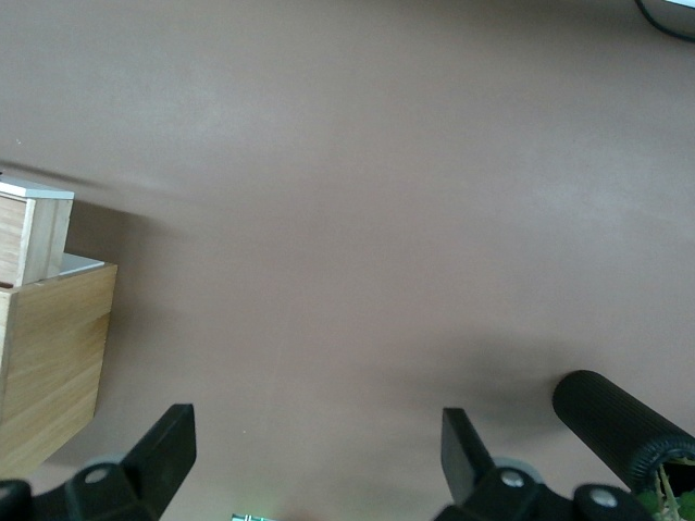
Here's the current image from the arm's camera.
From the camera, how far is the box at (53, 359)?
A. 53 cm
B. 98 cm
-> A
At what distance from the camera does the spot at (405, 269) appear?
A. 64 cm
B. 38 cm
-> A
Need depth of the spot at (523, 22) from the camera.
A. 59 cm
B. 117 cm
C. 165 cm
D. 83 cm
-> A
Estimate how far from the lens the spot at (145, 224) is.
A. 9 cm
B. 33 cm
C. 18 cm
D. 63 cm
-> D
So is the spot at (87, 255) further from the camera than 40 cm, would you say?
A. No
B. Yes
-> B
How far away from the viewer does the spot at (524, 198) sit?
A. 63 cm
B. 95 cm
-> A
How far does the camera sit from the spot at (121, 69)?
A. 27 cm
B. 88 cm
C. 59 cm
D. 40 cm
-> C
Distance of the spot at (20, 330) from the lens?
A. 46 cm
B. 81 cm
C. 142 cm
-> A
